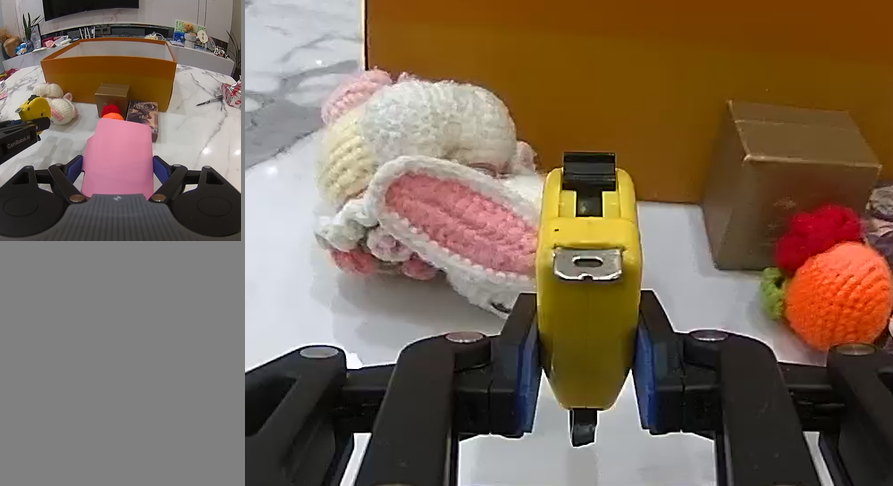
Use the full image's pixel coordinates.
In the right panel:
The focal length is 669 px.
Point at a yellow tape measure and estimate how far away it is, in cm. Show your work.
Pixel: (587, 284)
Edge pixels: (535, 298), (640, 298)
Apparent size = 640 - 535 = 105 px
Real size ≈ 1.9 cm
Depth = focal length × real size / apparent size = 669 × 1.9 / 105 = 12.1 cm
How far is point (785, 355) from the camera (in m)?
0.24
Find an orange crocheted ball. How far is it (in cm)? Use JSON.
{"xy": [841, 298], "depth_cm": 21.9}
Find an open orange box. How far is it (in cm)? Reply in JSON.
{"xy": [676, 35], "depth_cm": 26.1}
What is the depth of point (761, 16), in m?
0.26
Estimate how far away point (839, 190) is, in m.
0.25
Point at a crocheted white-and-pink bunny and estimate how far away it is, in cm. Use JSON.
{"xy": [427, 178], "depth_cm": 20.1}
